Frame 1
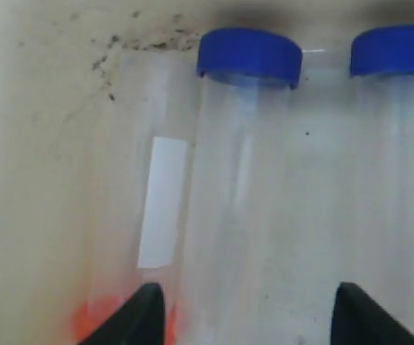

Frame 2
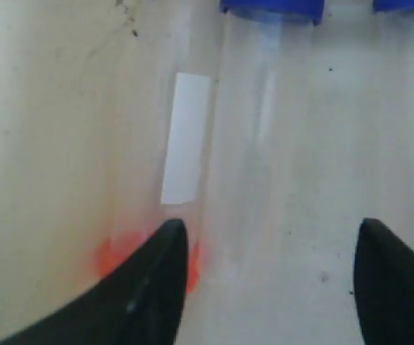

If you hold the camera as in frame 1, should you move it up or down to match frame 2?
Down
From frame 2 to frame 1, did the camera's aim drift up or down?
Up
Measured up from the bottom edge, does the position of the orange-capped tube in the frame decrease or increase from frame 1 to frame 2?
Increase
